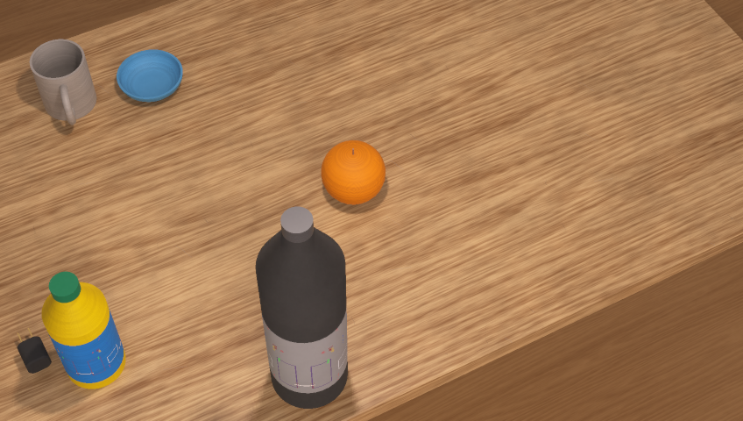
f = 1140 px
In this photo, does the spot at (345, 62) lie less than 300 cm from the point the shot was taken from? Answer in JSON. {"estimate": true}
If I'm looking through this camera, how far away is the mug at (66, 90)? (Unit: centimetres) Answer in JSON. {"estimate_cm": 144}
What's the depth to the plug at (33, 353)? (Unit: centimetres) Answer in JSON. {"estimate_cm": 128}
In the actual world, the mug at (66, 90) is how far from the plug at (33, 353)? (Unit: centimetres) Answer in JSON. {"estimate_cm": 35}
Checking: how far is the spot at (24, 43) from my camera right now? (Unit: centimetres) Answer in JSON. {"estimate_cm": 257}
Could you estimate how far the bowl at (150, 75) is from the camera? (Unit: centimetres) Answer in JSON. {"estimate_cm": 155}
I'd like the distance from the camera to the bottle at (82, 331). (Unit: centimetres) Answer in JSON. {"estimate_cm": 119}
I'm wondering how far the spot at (76, 102) is from the spot at (282, 399). (Unit: centimetres) Answer in JSON. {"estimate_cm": 50}
